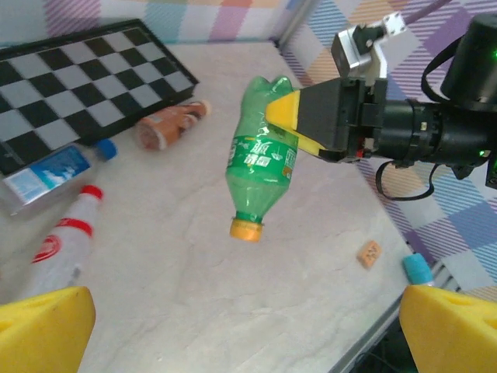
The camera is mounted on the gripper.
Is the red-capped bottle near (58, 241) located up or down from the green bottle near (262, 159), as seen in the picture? Down
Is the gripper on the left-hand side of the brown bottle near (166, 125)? No
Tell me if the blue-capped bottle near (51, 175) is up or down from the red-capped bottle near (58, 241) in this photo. Up
